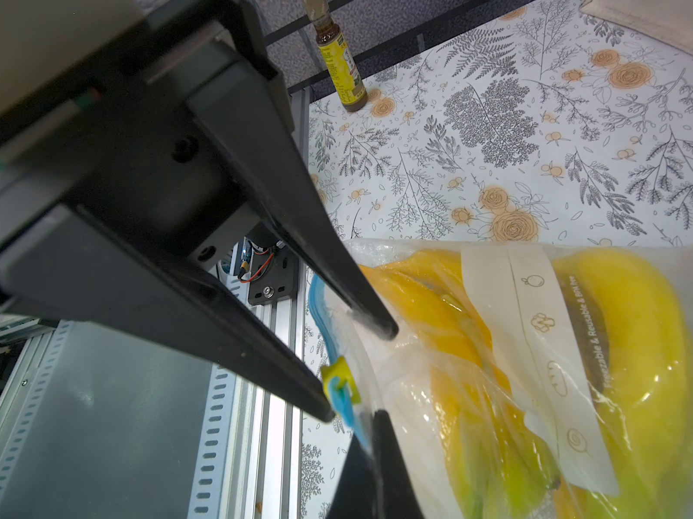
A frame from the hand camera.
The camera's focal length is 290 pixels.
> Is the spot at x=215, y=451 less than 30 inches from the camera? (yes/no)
yes
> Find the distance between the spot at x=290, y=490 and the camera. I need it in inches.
Somewhere near 10.9 inches.
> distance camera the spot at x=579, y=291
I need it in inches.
The depth is 7.0 inches.
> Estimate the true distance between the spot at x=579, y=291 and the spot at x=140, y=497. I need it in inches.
Somewhere around 18.5 inches.
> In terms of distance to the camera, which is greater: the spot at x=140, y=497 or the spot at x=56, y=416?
The spot at x=56, y=416 sits farther back.
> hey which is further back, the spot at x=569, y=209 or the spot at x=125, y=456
The spot at x=125, y=456 is deeper.
